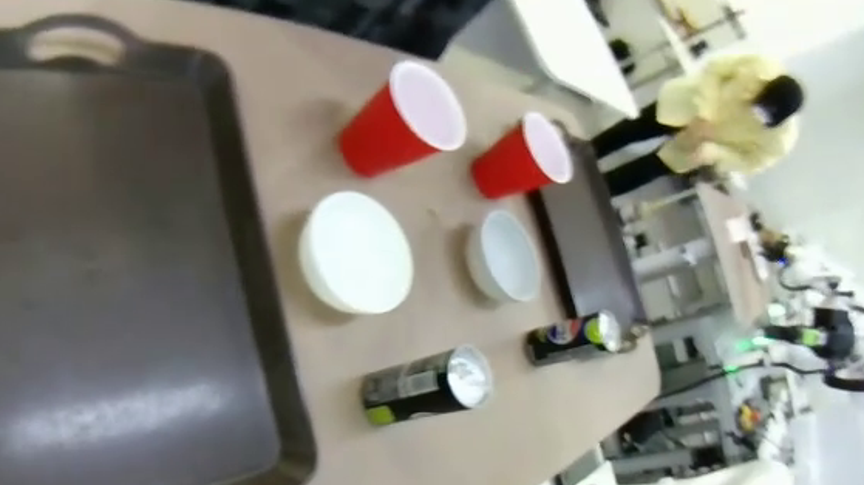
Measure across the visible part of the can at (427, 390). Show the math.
Actual size ≈ 4.7 cm
Edge pixels: (418, 360), (435, 415)
Apparent size = √((435 − 418)² + (415 − 360)²) = 58 px
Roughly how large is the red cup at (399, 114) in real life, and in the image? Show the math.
Actual size ≈ 12.0 cm
Edge pixels: (340, 134), (455, 97)
Apparent size = √((455 − 340)² + (134 − 97)²) = 121 px
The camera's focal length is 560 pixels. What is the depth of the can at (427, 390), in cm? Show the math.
Depth = focal length × actual size / apparent size = 560 × 4.7 / 58 = 45.4 cm
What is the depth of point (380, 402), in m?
0.488
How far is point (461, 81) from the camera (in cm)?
75.6
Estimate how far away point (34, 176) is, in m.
0.347
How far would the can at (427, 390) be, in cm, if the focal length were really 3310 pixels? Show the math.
Depth = focal length × actual size / apparent size = 3310 × 4.7 / 58 = 268.2 cm
